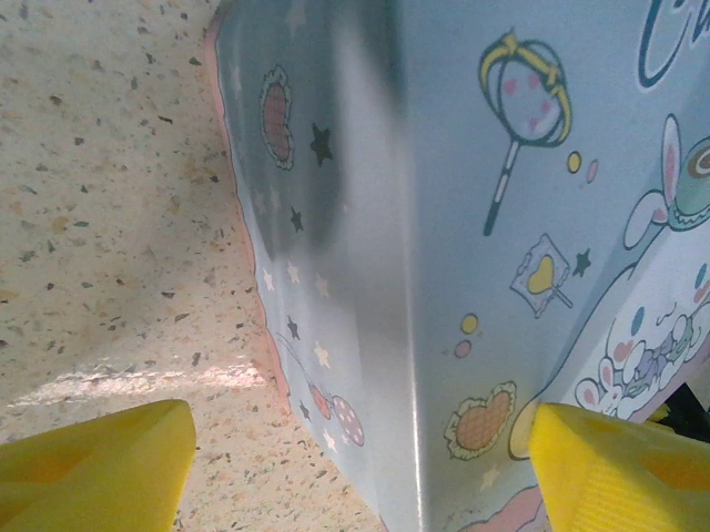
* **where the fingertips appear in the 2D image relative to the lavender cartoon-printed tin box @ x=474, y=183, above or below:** below
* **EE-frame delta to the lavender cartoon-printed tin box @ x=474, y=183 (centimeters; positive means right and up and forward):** 1, 6, -1
